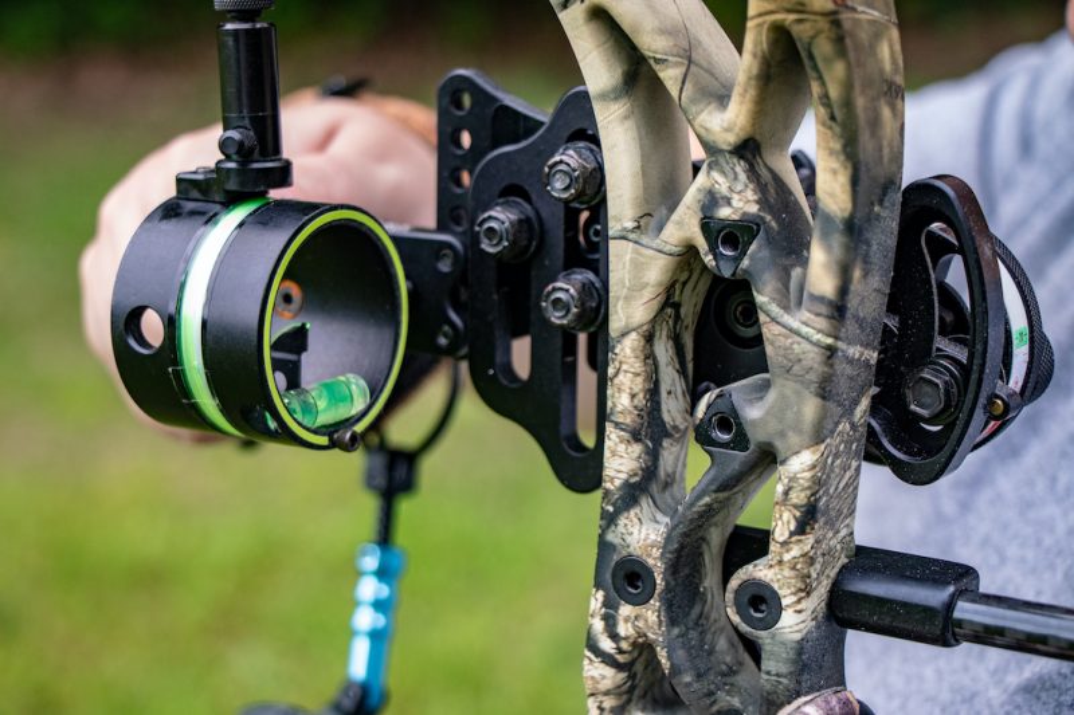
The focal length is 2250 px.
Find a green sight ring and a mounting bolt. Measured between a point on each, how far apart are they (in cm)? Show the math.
Green sight ring: at (262, 319), depth ≈ 42.3 cm
Mounting bolt: at (575, 302), depth ≈ 42.9 cm
Difference across the image ≈ 5.9 cm
Depth difference = 42.9 − 42.3 = 0.6 cm
Total distance = √(difference across the image² + depth difference²) = √(5.9² + 0.6²) = 5.9 cm
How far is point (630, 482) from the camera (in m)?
0.412
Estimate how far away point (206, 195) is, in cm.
44.2
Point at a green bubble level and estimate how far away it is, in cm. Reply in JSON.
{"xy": [328, 401], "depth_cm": 44.9}
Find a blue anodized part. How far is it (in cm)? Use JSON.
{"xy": [373, 620], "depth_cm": 53.4}
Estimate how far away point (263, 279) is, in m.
0.424
